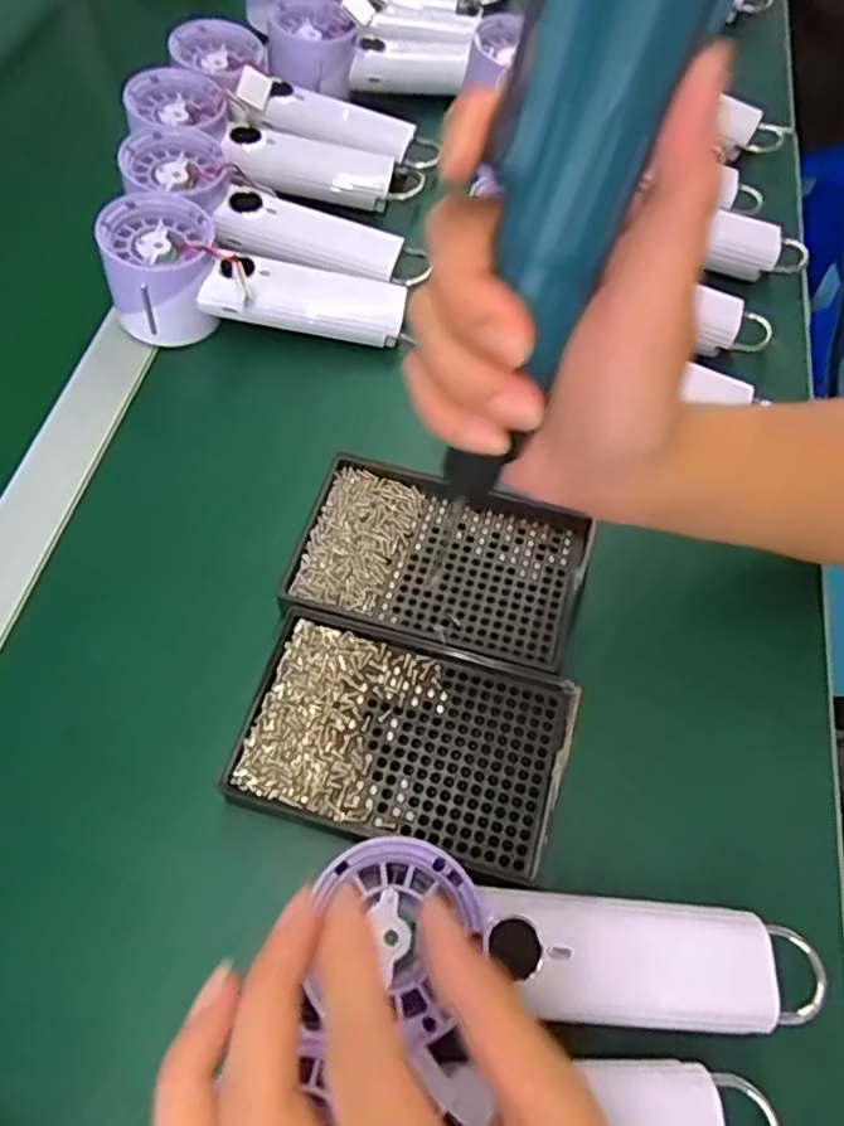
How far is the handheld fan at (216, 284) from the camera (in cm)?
43.4
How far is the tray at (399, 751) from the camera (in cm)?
32.2
